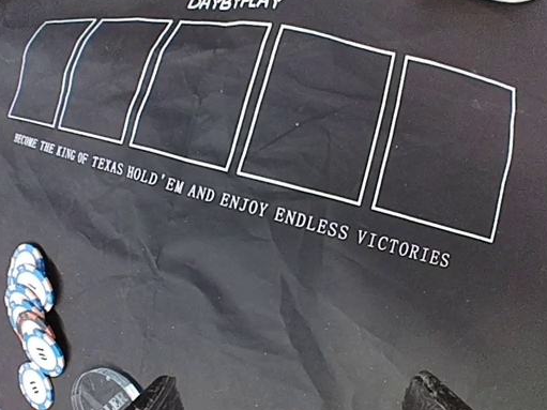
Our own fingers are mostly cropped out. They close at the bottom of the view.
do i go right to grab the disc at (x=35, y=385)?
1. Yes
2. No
2
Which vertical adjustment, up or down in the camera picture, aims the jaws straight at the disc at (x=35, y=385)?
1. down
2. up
1
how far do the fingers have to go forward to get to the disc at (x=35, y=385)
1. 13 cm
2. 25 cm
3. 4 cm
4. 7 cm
4
